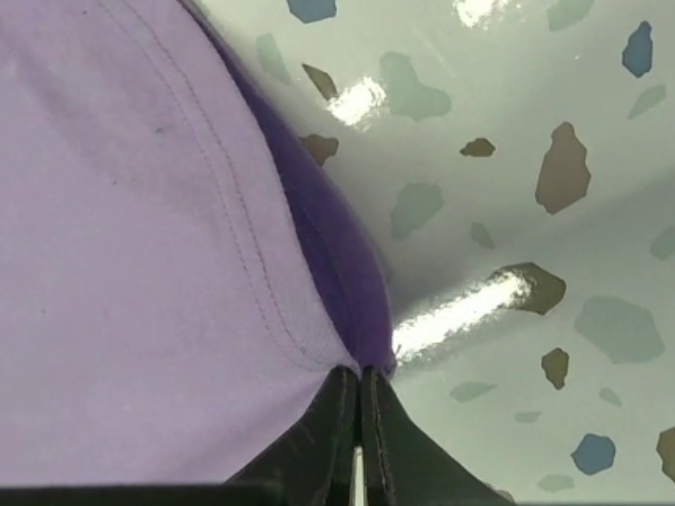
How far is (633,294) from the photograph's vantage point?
158 mm

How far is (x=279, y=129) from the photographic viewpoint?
18.4 cm

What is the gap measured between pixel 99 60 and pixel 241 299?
0.289ft

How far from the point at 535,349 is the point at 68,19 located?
0.571 ft

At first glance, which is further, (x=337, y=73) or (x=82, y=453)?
(x=82, y=453)

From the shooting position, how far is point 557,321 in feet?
0.56

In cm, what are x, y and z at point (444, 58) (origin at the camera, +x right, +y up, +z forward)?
(2.7, 4.8, 15.8)

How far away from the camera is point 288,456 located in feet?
0.29

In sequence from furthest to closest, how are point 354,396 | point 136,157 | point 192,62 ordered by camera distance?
1. point 136,157
2. point 192,62
3. point 354,396

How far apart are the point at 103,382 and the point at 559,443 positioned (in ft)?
0.63

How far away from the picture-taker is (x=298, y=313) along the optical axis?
0.691 ft

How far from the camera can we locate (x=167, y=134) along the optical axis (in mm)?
202

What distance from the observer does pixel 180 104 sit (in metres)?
0.20

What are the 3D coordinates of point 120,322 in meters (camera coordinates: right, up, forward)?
(-0.087, -0.028, 0.250)

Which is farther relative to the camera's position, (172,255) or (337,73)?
(172,255)

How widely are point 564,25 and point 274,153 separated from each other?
0.281 ft

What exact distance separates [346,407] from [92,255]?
16.3 cm

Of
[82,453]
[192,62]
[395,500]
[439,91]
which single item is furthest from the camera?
[82,453]

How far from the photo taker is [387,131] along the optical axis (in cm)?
17.1

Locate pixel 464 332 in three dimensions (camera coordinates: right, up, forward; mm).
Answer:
(38, -24, 183)

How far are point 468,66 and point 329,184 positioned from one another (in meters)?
0.05

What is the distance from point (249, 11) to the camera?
0.18 metres

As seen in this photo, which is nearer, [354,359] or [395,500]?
[395,500]
